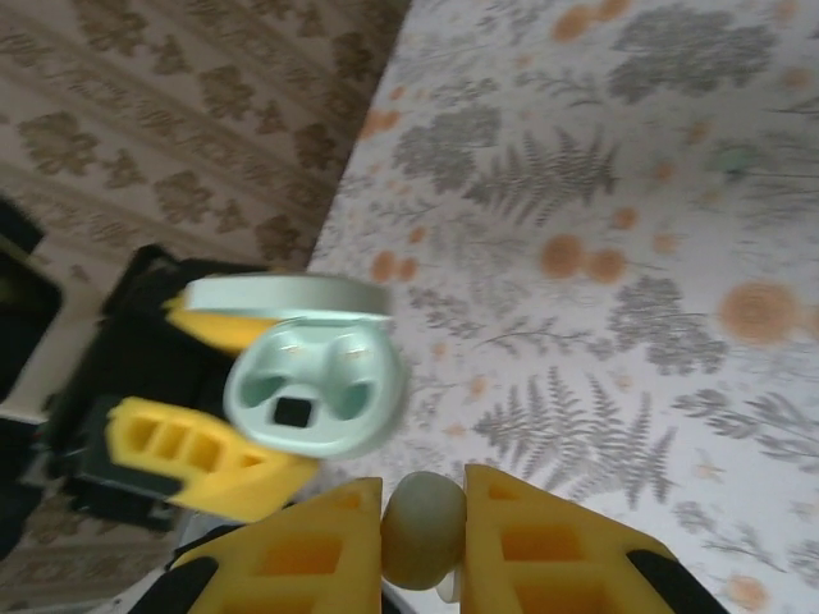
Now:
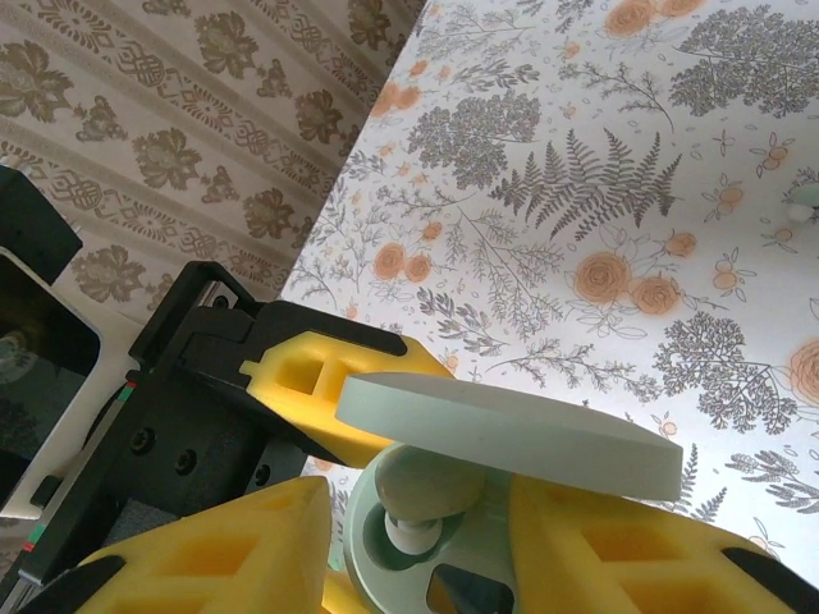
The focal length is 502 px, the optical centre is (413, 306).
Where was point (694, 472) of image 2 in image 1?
[647, 416]
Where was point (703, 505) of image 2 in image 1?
[655, 444]
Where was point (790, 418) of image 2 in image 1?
[722, 358]
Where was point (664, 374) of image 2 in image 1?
[617, 333]
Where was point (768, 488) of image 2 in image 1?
[707, 421]
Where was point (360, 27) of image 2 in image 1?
[345, 63]
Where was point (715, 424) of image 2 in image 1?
[661, 371]
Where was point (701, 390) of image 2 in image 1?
[648, 344]
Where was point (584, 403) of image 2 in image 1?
[552, 368]
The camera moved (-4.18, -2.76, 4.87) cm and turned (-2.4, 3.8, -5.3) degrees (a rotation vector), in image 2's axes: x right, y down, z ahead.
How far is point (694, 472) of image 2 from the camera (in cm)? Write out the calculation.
In image 1: (647, 416)
Lens distortion: small
Without the rotation = (647, 416) rotated by (2.4, -3.8, 5.3) degrees = (596, 410)
Disparity in x = 596 - 694 = -98 px
Pixels from centre = 596 - 413 = 183 px
Depth = (focal length × move right - pixels from centre × move ahead) / disparity = (502 × (-4.18) - 183 × 4.87) / (-98) = (-2098.36 - 891.21) / (-98) = -2989.57 / (-98) = 30.5 cm
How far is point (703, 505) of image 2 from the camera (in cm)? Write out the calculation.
In image 1: (655, 444)
Lens distortion: small
Without the rotation = (655, 444) rotated by (2.4, -3.8, 5.3) degrees = (601, 437)
Disparity in x = 601 - 703 = -102 px
Pixels from centre = 601 - 413 = 188 px
Depth = (focal length × move right - pixels from centre × move ahead) / disparity = (502 × (-4.18) - 188 × 4.87) / (-102) = (-2098.36 - 915.56) / (-102) = -3013.92 / (-102) = 29.5 cm
